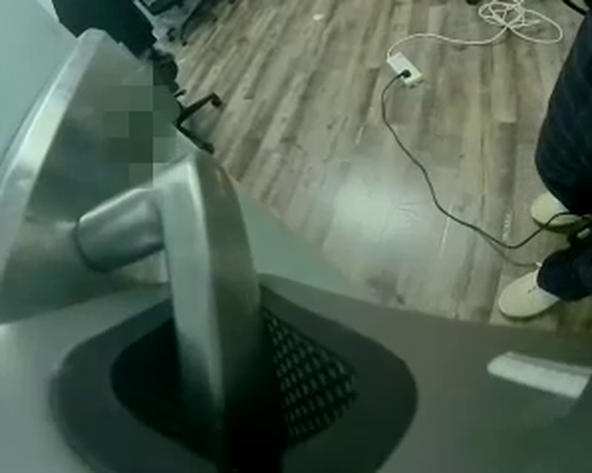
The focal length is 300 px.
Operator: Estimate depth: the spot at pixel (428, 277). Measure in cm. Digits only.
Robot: 92
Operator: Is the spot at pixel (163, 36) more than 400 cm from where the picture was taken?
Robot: nope
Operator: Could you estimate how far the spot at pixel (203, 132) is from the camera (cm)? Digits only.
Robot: 154
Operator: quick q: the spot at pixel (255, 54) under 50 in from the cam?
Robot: nope
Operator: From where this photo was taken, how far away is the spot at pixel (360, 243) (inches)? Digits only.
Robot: 41
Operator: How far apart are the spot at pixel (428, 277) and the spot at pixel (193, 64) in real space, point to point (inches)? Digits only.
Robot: 79
